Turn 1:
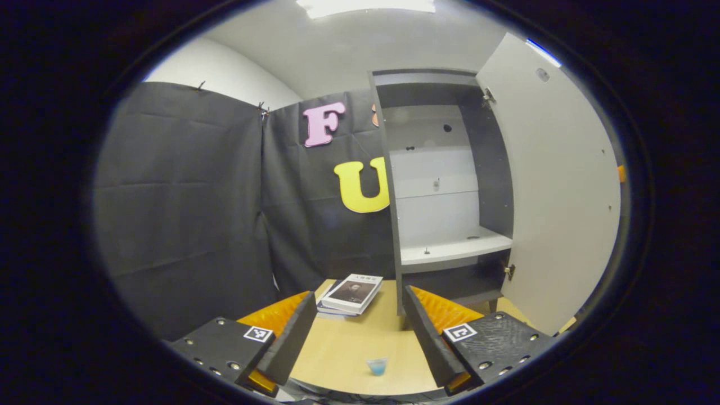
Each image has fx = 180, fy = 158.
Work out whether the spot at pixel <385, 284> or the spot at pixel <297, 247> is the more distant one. the spot at pixel <297, 247>
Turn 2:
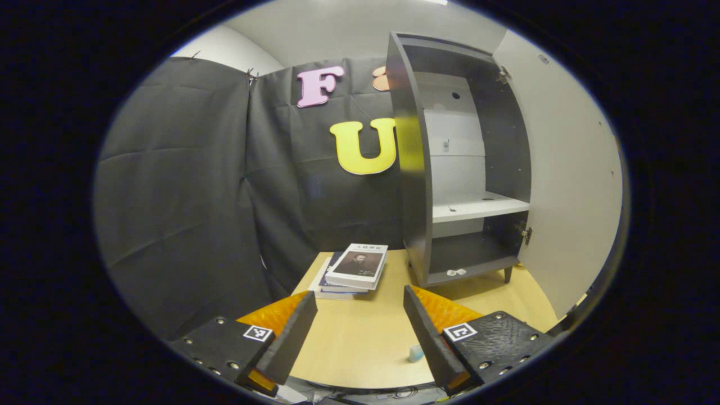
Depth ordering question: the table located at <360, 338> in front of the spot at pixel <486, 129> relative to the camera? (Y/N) Y
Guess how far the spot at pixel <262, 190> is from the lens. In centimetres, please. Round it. around 87 cm
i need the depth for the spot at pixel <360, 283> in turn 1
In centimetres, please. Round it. around 76 cm
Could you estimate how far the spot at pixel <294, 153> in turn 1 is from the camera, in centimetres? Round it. around 104 cm
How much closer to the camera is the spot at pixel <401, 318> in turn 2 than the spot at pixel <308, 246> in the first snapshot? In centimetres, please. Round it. 60 cm
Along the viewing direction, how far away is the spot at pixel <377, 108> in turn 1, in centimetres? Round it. around 43 cm
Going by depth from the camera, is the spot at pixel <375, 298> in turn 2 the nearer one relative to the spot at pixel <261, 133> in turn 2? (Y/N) Y
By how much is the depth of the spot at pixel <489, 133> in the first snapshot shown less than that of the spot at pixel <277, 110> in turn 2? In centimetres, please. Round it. 36 cm
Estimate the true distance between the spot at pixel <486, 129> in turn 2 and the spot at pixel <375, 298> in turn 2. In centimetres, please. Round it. around 89 cm
